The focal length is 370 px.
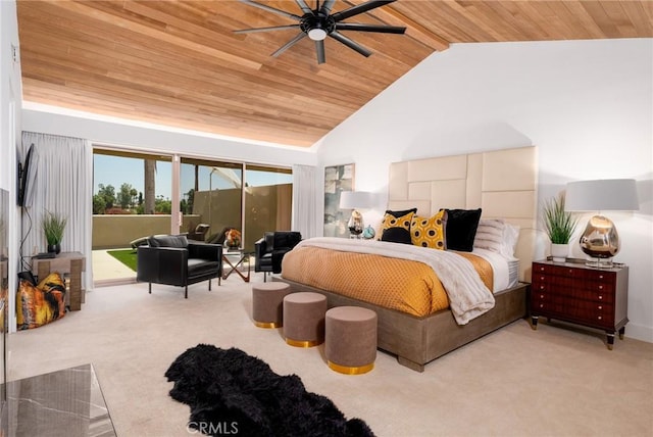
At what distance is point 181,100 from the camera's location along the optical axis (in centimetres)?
505

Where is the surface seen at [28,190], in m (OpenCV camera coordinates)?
(-3.21, -0.30, 3.94)

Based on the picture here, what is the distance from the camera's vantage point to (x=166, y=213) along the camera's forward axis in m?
5.95

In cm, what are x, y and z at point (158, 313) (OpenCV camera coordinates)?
(-179, 102, 391)

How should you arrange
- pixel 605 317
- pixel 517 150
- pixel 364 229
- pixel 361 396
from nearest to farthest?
pixel 361 396 < pixel 605 317 < pixel 517 150 < pixel 364 229

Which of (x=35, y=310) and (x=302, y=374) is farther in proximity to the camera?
(x=35, y=310)

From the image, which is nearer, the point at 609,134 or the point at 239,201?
the point at 609,134

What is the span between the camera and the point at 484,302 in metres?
2.98

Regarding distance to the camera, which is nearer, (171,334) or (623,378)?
(623,378)

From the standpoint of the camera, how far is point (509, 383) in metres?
2.48

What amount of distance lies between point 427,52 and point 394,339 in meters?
4.14

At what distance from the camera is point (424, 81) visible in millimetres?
5332

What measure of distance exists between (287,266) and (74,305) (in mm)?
2327

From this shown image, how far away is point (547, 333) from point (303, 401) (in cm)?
265

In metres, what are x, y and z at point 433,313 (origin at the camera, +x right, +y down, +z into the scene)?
(0.80, 0.71, 2.73)

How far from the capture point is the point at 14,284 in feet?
11.3

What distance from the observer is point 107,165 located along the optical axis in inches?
218

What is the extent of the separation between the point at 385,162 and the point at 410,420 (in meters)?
4.39

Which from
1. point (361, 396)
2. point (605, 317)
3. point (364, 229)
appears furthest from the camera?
point (364, 229)

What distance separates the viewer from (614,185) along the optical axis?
312cm

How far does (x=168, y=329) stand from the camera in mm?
3432

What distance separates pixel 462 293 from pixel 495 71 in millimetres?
3057

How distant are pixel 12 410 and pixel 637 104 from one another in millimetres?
5284
